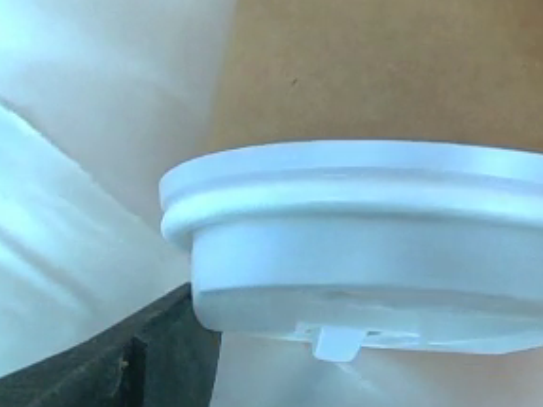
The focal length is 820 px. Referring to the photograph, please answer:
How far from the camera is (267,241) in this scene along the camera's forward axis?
4.14 inches

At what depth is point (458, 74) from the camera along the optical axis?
107 mm

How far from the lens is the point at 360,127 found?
0.109m

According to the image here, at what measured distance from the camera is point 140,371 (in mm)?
116

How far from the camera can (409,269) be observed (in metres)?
0.097

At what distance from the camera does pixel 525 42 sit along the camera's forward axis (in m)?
0.109

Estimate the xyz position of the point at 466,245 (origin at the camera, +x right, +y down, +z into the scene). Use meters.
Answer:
(0.023, 0.005, 0.097)

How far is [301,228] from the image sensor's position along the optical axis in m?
0.103

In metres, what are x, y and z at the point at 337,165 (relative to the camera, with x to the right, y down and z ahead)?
(0.008, -0.004, 0.098)

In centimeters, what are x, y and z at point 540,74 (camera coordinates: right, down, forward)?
(3.7, -1.8, 10.7)

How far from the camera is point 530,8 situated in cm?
11.1

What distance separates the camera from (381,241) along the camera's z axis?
3.89 inches
